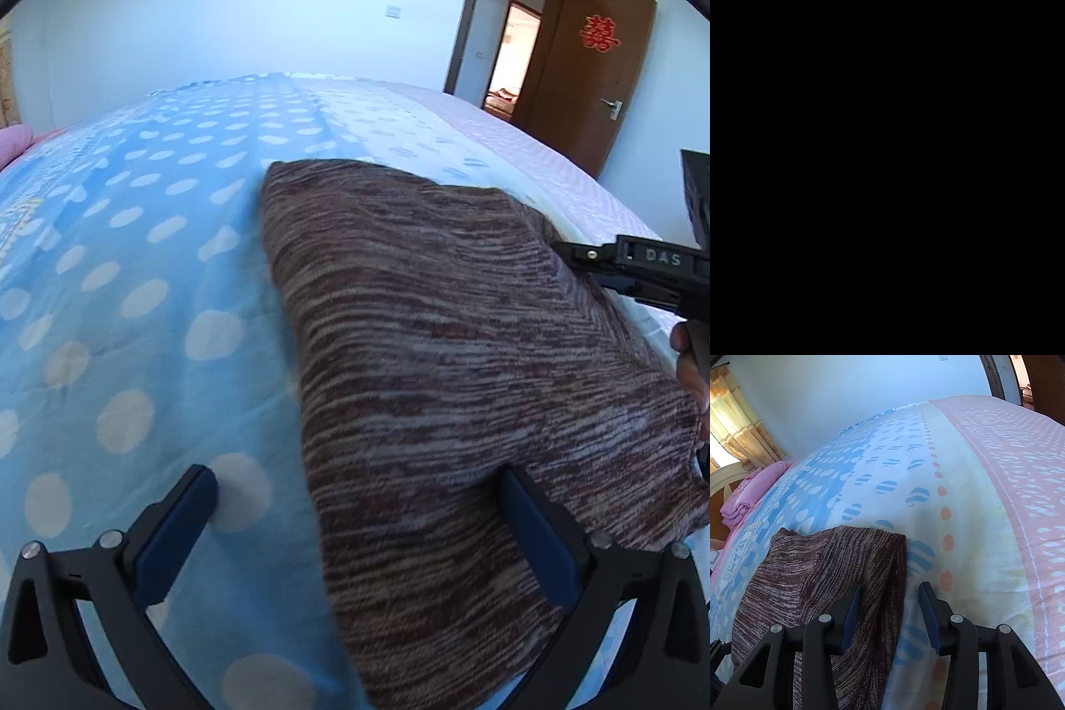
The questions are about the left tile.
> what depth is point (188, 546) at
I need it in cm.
The z-distance from the camera to point (188, 546) is 7.7 cm.
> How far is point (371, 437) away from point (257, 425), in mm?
Taking depth into account, point (371, 437) and point (257, 425) are 50 mm apart.
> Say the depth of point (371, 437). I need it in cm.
Point (371, 437) is at a depth of 9.1 cm.
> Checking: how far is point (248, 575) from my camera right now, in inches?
The distance from the camera to point (248, 575) is 3.4 in.
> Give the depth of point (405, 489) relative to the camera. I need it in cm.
Looking through the camera, point (405, 489) is about 8.7 cm away.
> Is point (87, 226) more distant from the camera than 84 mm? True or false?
true
